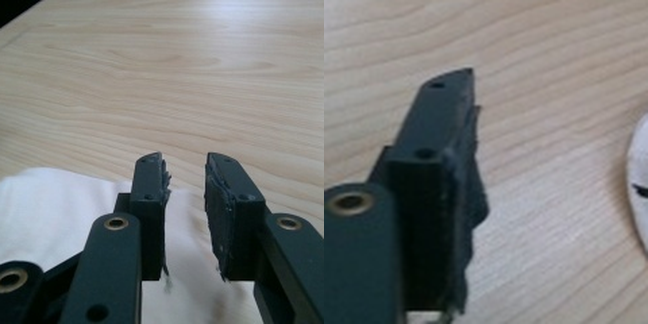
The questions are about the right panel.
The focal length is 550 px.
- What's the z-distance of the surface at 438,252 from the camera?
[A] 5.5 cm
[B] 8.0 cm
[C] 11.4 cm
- B
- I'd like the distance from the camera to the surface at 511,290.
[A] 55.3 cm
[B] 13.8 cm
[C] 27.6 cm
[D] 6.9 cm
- B
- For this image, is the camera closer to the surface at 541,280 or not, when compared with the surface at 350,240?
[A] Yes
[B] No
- B
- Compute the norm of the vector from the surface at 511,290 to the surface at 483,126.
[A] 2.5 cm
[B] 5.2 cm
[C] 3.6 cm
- B
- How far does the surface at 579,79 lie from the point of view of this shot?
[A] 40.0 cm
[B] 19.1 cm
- B
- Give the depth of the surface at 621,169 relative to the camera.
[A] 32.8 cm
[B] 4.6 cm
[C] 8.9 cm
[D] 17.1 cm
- D
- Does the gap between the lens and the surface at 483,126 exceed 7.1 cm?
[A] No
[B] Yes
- B
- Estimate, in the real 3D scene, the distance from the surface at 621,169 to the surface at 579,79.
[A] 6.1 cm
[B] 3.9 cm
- B
